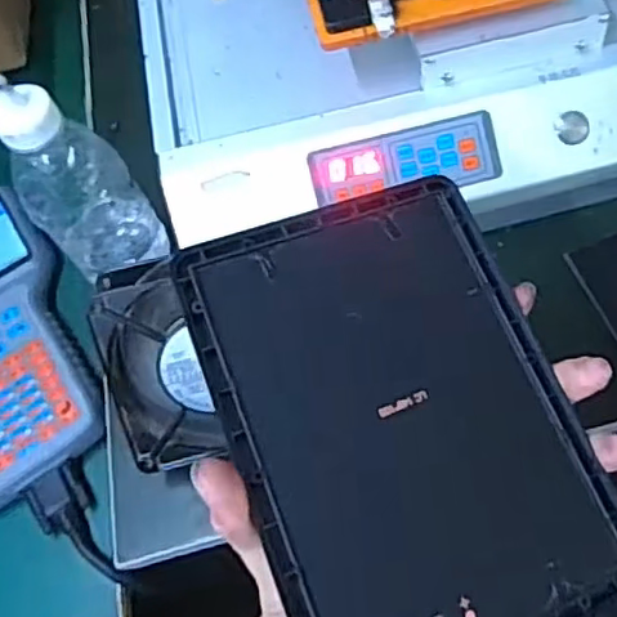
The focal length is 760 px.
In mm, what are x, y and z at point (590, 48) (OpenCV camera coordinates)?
(179, -164, 445)

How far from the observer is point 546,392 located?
279 mm

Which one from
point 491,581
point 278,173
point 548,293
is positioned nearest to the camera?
point 491,581

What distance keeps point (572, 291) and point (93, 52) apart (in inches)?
18.44

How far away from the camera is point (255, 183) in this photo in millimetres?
458

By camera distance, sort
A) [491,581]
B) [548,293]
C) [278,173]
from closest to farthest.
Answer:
[491,581] < [278,173] < [548,293]

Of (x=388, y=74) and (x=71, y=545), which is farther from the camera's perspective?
(x=71, y=545)

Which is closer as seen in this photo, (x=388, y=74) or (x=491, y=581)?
(x=491, y=581)

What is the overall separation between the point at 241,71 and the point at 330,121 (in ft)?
0.252

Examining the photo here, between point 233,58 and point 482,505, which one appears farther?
point 233,58

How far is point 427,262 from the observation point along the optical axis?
29.2 centimetres

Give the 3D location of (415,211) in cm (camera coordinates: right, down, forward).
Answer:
(4.3, -3.9, 29.7)

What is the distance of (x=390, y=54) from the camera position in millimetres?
465

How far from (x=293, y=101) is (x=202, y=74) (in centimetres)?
6.7

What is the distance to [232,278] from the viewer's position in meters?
0.277

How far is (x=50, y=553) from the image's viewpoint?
52.0 cm

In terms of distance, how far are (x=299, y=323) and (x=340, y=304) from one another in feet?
0.056

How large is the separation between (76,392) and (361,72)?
0.282m

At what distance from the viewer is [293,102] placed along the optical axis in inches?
18.52

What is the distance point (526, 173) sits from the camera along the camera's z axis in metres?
0.459

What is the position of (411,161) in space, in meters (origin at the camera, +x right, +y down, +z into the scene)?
(0.064, -0.091, 0.455)

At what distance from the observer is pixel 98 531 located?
512 mm

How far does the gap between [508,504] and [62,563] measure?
34.1 centimetres
